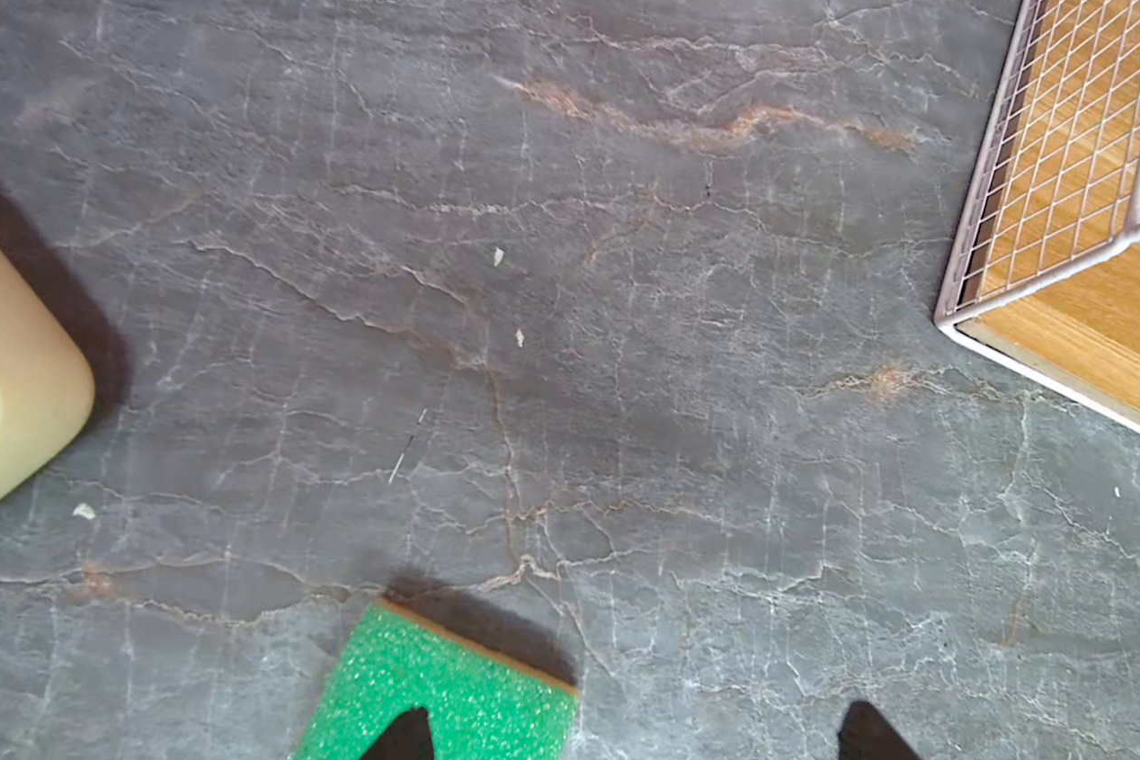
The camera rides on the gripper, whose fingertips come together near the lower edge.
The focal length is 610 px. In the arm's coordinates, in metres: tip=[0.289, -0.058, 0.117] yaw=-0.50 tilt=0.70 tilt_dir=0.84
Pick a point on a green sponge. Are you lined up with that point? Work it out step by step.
Green sponge: pixel (501, 710)
Spot straight below the gripper: (566, 636)
Error right in the picture ≈ -0.020 m
Error up in the picture ≈ -0.015 m
Picture right, in the arm's axes = (cos(yaw), sin(yaw)) = (cos(-0.50), sin(-0.50)) = (0.878, -0.479)
Picture up, in the arm's axes = (-sin(yaw), cos(yaw)) = (0.479, 0.878)
Move = error right × picture right + error up × picture up = -0.020 × (0.878, -0.479) + (-0.015) × (0.479, 0.878) = (-0.025, -0.004) m
Target = tip + move = (0.289, -0.058) + (-0.025, -0.004) = (0.264, -0.062) m
Length of the move = √((-0.025)² + (-0.004)²) = 0.025 m
Lined up (within 0.02 m)? 0.025 ≥ 0.02, so no
